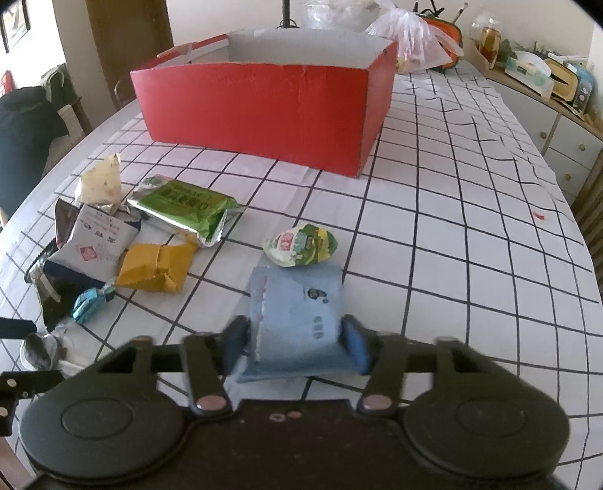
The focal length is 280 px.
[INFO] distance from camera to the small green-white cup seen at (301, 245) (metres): 0.186
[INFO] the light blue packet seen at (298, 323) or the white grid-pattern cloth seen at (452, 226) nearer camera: light blue packet
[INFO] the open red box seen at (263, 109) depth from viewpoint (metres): 0.223
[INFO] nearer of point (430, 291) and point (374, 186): point (430, 291)
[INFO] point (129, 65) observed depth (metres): 1.636
